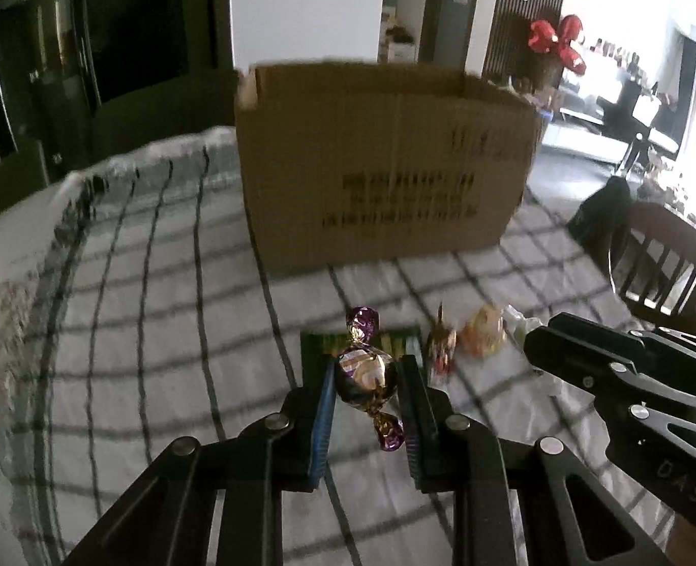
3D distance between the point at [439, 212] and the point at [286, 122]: 14.0 centimetres
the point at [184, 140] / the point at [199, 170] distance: 15.2 centimetres
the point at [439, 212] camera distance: 24.1 centimetres
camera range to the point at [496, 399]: 19.6 centimetres
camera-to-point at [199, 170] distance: 39.1 centimetres
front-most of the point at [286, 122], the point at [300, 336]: the point at [286, 122]
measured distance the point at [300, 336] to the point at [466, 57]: 270.0 centimetres
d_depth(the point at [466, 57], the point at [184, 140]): 144.5 centimetres
